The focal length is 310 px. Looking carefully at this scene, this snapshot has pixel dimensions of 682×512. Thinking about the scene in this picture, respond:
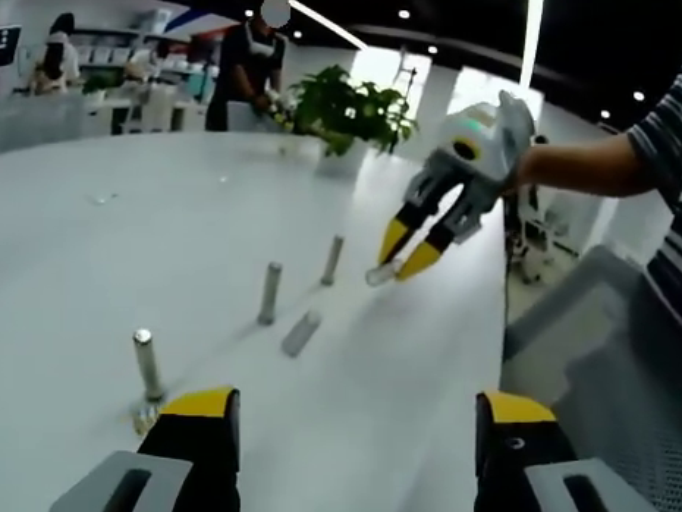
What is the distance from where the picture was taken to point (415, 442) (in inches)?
7.37

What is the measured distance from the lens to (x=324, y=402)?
0.677 feet

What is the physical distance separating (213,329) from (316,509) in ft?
0.540

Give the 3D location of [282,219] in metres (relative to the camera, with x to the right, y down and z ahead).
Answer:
(-0.096, -0.059, 0.496)

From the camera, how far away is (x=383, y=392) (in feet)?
0.743

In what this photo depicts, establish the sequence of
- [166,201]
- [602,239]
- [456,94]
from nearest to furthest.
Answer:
[166,201]
[602,239]
[456,94]

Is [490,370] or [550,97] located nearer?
[490,370]

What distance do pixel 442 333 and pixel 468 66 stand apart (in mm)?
5072

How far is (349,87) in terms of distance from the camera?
796mm

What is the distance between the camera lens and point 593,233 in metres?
3.318

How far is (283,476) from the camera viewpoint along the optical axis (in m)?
0.147

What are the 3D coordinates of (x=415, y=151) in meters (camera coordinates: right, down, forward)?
(1.132, -1.600, 4.472)

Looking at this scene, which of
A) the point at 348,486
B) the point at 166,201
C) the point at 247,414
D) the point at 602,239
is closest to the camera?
the point at 348,486

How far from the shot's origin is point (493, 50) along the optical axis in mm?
3301

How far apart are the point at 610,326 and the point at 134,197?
2.163 feet

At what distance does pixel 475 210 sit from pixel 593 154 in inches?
7.98

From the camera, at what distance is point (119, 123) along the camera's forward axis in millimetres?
1985

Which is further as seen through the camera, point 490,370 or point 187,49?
point 187,49

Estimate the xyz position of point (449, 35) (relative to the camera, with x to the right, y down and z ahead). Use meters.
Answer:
(1.547, -3.270, 3.542)

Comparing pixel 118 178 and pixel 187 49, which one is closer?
pixel 118 178

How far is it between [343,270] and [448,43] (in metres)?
4.810

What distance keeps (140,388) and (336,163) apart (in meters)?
0.790

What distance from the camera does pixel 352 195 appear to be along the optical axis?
73.6cm
